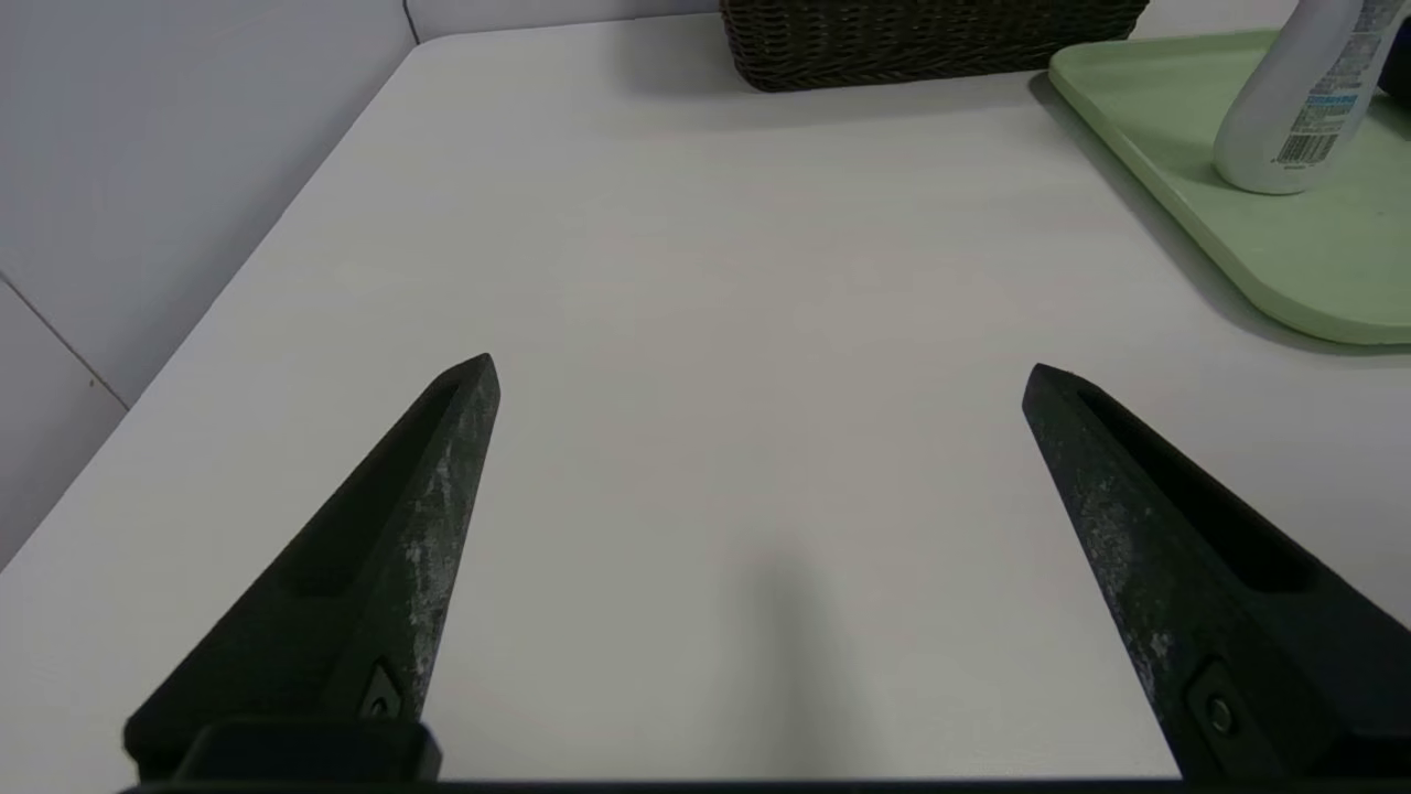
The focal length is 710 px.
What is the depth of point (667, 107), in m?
0.436
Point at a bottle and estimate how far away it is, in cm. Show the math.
Location: (1295, 114)
Edge pixels: (1264, 59), (1362, 118)
Apparent size = sqrt((1362 - 1264)**2 + (118 - 59)**2) = 114 px
True size ~ 4.5 cm
Distance = focal length * true size / apparent size = 710 * 4.5 / 114 = 28.0 cm
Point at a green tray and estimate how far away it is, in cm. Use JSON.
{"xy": [1310, 249], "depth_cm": 28.2}
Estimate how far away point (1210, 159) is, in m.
0.337
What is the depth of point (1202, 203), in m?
0.310
